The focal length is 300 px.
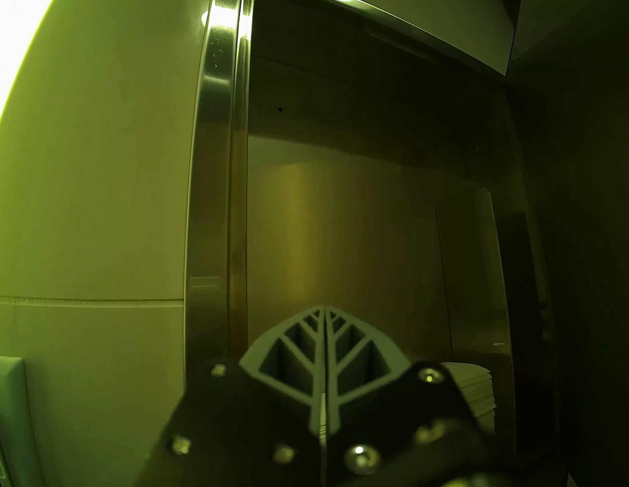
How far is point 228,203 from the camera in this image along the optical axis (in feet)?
0.608

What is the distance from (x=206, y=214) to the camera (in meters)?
0.179

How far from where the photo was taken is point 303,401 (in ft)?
0.234

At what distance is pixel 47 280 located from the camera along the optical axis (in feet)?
0.464

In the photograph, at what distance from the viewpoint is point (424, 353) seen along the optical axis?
1.164 feet

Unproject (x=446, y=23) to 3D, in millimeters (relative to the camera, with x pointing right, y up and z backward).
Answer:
(180, 303, -359)

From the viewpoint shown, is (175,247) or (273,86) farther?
(273,86)

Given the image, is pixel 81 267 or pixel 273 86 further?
pixel 273 86

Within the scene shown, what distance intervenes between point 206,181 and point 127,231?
0.176ft

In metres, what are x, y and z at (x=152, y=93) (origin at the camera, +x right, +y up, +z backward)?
(-0.106, 0.097, -0.181)

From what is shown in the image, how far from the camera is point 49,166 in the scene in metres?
0.150

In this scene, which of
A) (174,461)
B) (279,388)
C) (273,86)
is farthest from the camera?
(273,86)

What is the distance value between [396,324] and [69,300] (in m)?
0.309

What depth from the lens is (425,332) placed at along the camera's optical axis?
1.185 feet

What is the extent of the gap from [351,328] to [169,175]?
0.143 m

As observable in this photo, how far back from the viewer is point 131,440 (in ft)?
0.466

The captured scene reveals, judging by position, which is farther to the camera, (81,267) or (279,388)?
(81,267)

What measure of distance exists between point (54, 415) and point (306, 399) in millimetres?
154

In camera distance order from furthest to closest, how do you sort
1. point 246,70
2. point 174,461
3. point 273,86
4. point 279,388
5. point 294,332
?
1. point 273,86
2. point 246,70
3. point 294,332
4. point 279,388
5. point 174,461

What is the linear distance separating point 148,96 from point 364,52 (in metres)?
0.253

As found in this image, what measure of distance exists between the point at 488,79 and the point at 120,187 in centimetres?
45.1

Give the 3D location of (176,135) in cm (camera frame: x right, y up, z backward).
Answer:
(-8.8, 6.8, -18.4)

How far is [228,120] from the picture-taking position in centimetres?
19.5
